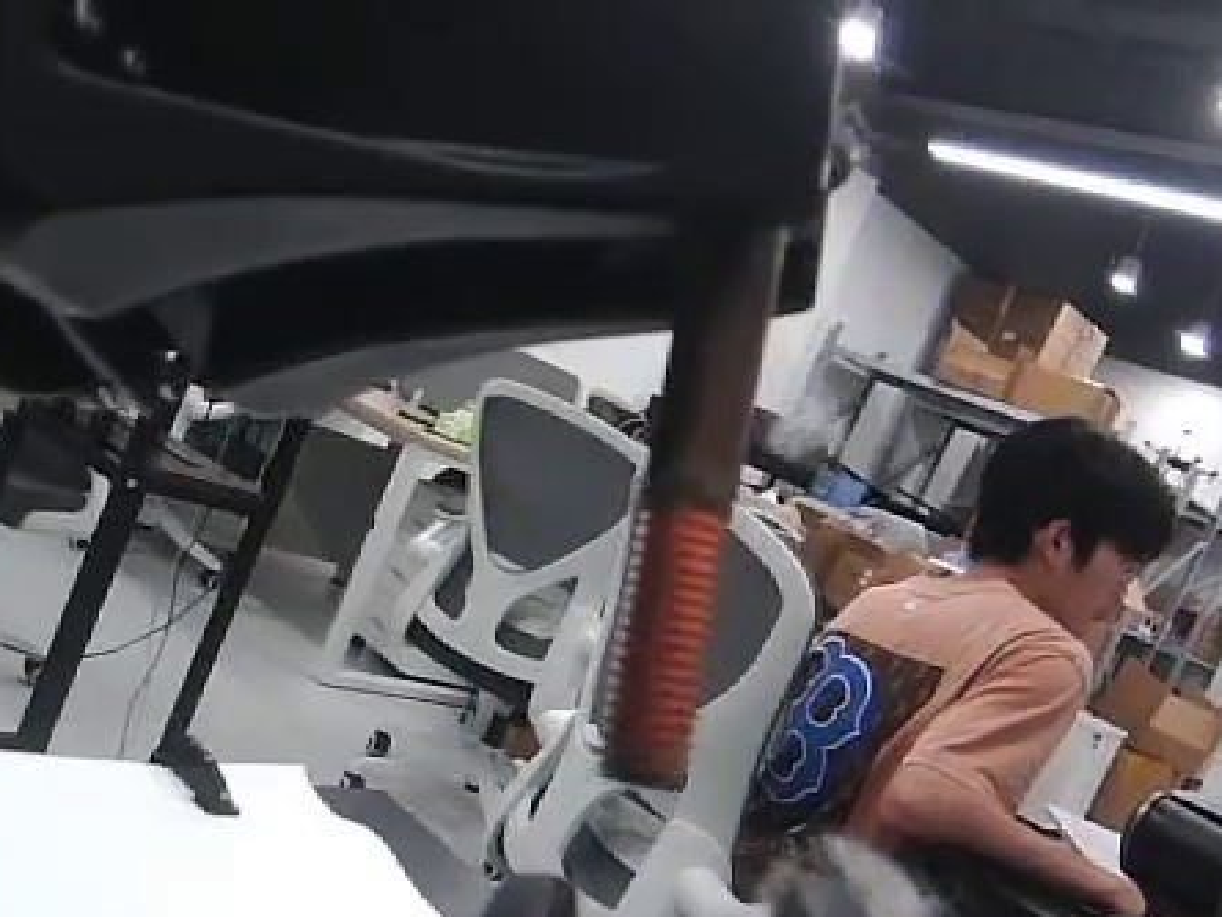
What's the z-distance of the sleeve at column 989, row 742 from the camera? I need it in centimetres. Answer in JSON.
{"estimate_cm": 157.2}

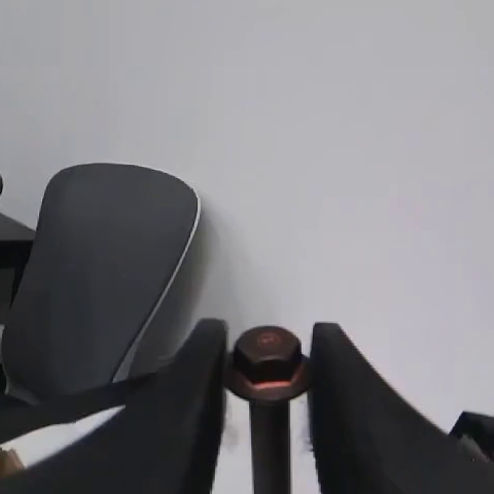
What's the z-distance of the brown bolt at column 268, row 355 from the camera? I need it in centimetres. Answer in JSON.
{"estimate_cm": 11.0}

